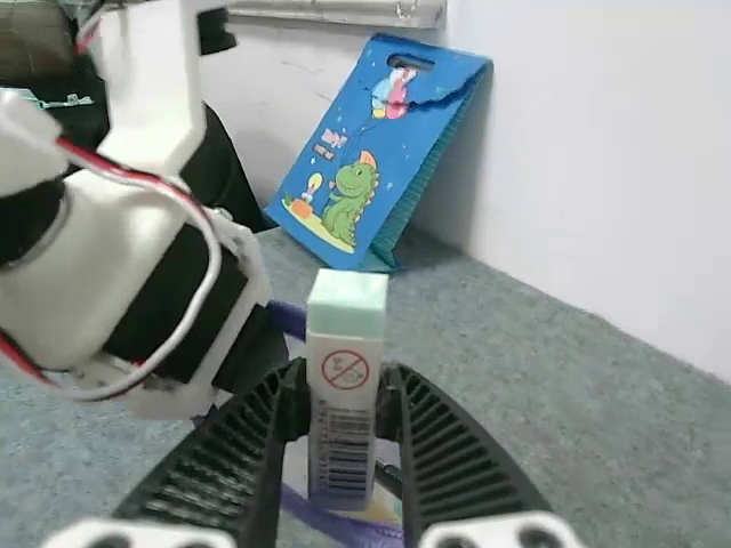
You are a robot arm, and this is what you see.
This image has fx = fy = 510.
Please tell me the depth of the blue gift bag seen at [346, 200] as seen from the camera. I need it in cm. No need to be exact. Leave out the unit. 57
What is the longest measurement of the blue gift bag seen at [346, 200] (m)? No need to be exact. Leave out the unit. 0.26
